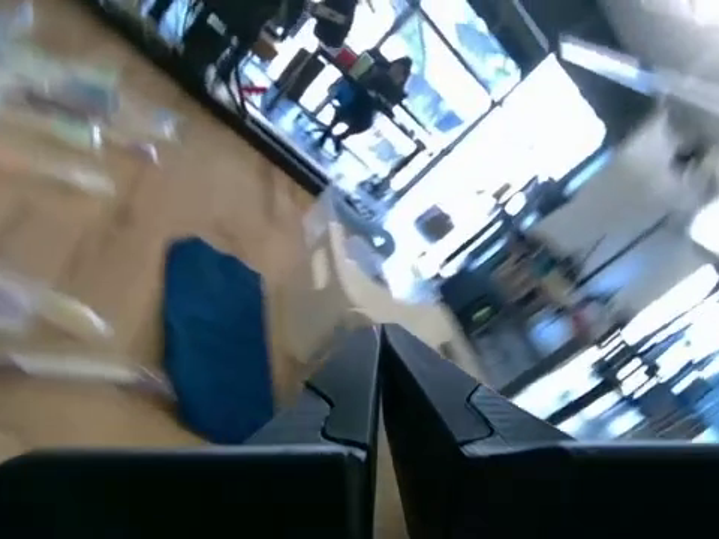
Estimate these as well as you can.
Given 0.3 ft, is the surface at 450,412 nearer the camera than that? Reply YES or NO.
YES.
Give me the depth of the surface at 584,394. Answer in feet.
Around 11.4 ft.
farther from camera: the surface at 92,354 or the surface at 629,246?
The surface at 629,246.
